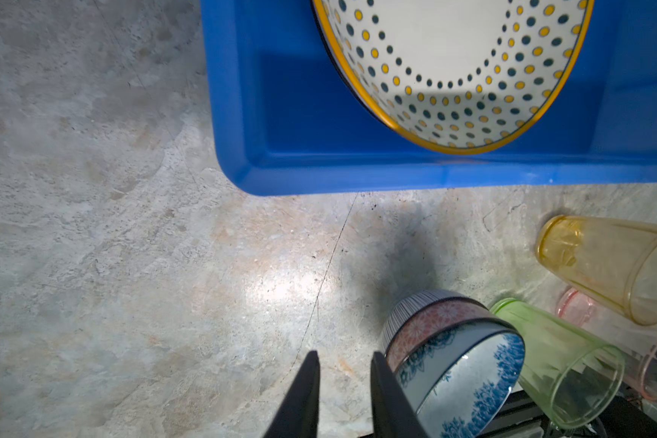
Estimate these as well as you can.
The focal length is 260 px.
1. Given that the blue plastic bin near [625, 128] won't move, must the dotted plate near [454, 58] go left or right to reach it?
right
2. is the blue plastic bin near [625, 128] down or up from the dotted plate near [454, 58] in the frame
down
3. Is a 6 cm forward movement of the gripper going to undershoot the dotted plate near [454, 58] with the fingertips?
yes
